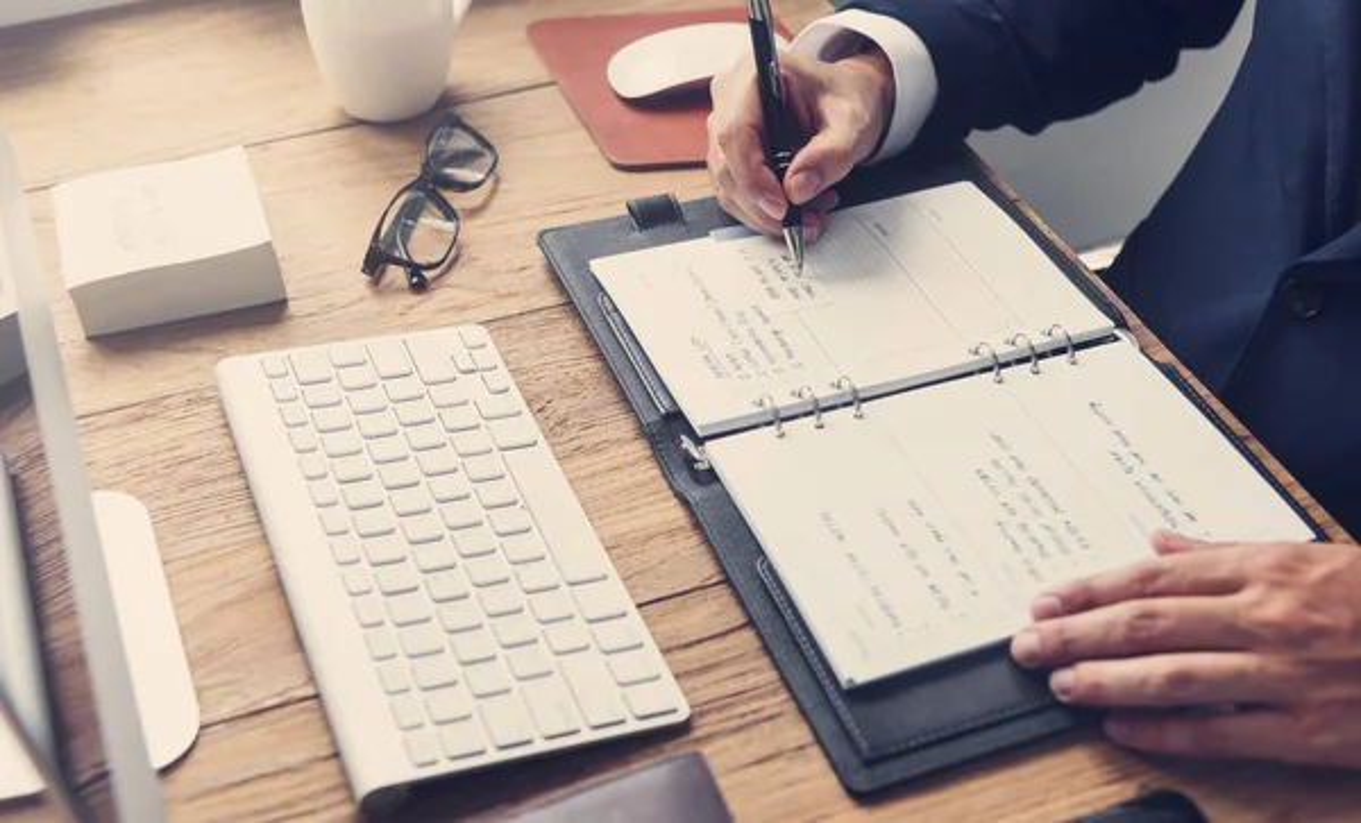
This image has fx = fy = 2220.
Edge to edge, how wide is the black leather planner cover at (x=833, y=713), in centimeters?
Looks like 25.2 cm.
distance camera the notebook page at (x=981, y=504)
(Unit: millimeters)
Roughly 946 mm from the viewpoint.
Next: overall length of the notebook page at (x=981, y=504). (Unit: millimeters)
206 mm end to end.
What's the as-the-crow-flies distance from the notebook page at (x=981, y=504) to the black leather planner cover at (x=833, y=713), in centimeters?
About 12.4 cm.
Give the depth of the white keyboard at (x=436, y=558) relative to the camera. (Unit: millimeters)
About 922 mm.
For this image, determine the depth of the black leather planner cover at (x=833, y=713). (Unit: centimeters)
88.0 cm.
